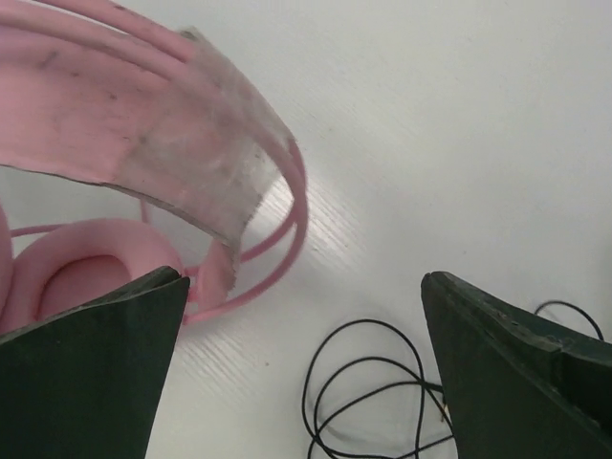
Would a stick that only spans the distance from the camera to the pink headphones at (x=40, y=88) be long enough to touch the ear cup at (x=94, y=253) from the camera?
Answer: no
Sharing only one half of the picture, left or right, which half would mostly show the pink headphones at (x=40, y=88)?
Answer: left
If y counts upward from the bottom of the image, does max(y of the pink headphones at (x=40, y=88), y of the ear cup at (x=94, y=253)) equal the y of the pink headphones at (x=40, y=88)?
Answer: yes
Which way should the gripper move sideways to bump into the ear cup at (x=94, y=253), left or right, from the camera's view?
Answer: left
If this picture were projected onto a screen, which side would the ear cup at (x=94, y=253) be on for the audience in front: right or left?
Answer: left
